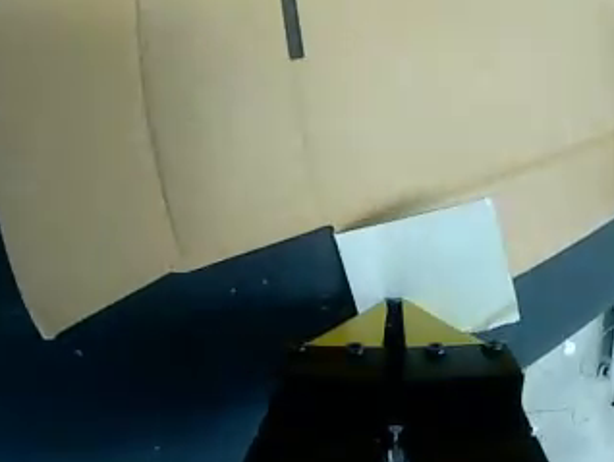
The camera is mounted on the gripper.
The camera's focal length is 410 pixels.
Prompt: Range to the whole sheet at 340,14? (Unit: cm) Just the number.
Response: 10.4

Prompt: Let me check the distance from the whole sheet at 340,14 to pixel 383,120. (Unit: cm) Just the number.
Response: 3.4

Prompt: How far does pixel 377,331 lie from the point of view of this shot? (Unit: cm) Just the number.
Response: 9.4

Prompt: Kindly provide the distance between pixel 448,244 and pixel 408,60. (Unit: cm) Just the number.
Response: 5.7

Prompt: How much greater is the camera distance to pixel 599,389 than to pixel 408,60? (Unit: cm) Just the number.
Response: 139.7

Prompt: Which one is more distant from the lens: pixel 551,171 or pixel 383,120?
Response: pixel 551,171

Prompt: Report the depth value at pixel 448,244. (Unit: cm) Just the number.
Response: 11.6

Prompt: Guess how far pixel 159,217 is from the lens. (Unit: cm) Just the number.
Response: 10.0

